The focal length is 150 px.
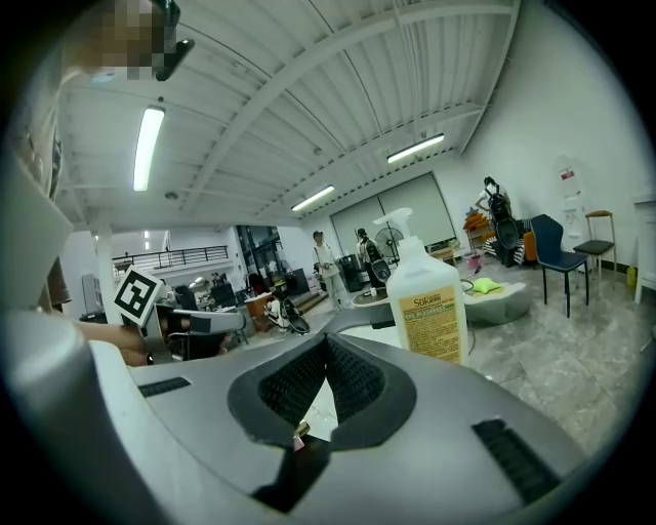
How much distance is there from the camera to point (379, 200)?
4348mm

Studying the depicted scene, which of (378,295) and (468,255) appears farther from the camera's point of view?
(468,255)

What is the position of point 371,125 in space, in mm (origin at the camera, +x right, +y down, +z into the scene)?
(726, -2261, 2046)

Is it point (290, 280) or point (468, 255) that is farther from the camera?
point (290, 280)

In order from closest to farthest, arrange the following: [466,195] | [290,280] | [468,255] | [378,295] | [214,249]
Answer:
1. [378,295]
2. [468,255]
3. [466,195]
4. [214,249]
5. [290,280]

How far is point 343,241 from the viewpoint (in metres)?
5.045

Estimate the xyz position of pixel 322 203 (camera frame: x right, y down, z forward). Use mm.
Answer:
(-181, -1864, 4830)

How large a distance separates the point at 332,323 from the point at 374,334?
0.799 feet

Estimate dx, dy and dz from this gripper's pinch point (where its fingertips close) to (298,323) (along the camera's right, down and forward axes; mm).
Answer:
(-510, 1054, 2506)

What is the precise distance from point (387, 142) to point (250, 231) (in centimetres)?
438.3

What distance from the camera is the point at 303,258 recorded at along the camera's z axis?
16.534 ft

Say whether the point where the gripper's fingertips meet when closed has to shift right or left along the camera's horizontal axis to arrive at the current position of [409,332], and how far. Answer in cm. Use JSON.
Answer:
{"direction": "right", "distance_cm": 11.5}

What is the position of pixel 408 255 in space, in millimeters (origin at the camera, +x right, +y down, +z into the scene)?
(109, -7, 196)

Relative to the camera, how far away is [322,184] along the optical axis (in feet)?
11.983

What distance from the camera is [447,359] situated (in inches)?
6.37

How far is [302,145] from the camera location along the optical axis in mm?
2161

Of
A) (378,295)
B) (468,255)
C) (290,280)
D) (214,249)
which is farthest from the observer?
(290,280)

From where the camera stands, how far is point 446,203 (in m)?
3.419

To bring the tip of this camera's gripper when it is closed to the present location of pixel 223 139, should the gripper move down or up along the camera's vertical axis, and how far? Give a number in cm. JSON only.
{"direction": "up", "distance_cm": 157.0}

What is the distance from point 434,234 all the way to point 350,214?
8.432 feet

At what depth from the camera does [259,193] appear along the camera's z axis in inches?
123.02

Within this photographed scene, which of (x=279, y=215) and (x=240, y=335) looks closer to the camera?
(x=240, y=335)

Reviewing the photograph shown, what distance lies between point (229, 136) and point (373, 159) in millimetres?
2943

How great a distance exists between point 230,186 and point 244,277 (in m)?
2.835

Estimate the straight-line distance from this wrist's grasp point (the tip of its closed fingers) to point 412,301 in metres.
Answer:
0.133

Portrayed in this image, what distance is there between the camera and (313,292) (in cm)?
488.9

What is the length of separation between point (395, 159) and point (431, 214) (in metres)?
2.046
